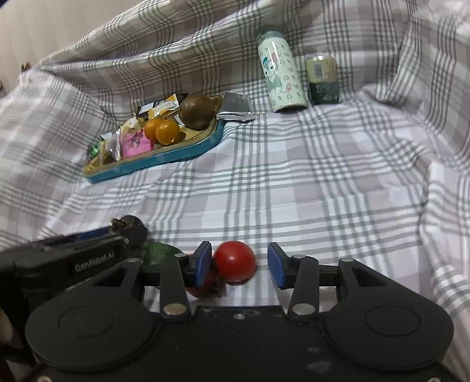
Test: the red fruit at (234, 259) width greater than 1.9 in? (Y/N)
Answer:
N
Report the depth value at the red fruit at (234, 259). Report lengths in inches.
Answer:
6.3 in
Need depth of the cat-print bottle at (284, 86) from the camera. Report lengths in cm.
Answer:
34.6 cm
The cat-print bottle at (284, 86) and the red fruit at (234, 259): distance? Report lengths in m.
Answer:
0.309 m
